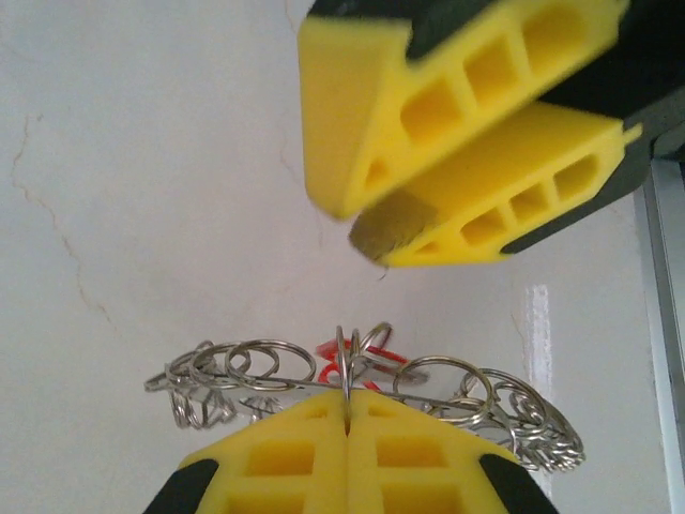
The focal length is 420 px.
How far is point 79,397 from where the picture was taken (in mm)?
248

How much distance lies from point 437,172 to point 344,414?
0.061 meters

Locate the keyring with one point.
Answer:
(268, 373)

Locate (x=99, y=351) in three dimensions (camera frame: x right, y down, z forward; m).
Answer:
(-0.152, 0.059, 0.260)

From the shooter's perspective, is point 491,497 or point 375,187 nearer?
point 491,497

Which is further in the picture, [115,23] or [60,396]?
[115,23]

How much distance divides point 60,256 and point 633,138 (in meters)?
0.328

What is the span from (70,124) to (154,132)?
2.88 inches

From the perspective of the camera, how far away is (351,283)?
11.00 inches

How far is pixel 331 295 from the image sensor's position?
0.276m

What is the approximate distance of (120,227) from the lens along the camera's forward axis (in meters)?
0.300

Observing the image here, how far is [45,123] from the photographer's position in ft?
1.131

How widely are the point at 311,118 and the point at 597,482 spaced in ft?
0.831

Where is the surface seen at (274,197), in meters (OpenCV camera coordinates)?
(-0.050, -0.043, 0.310)

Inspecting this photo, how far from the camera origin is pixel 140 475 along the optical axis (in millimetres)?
229

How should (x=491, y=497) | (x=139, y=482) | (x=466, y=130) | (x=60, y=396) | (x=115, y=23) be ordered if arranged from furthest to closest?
1. (x=115, y=23)
2. (x=60, y=396)
3. (x=139, y=482)
4. (x=466, y=130)
5. (x=491, y=497)

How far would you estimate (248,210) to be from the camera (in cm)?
30.6

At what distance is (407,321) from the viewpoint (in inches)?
10.53
